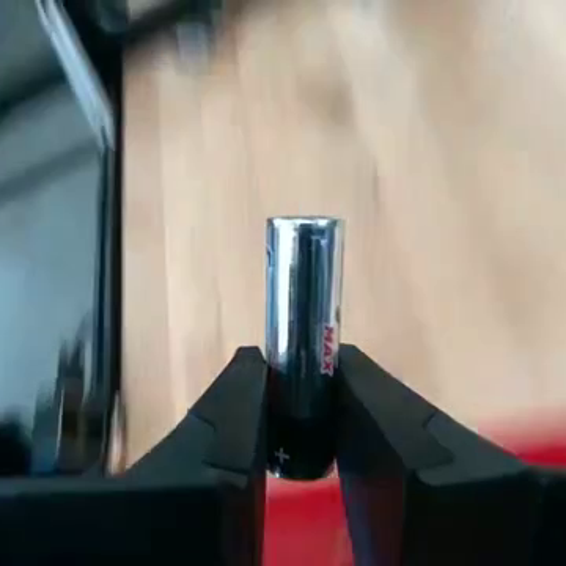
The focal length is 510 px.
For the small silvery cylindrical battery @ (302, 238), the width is 1.2 centimetres.
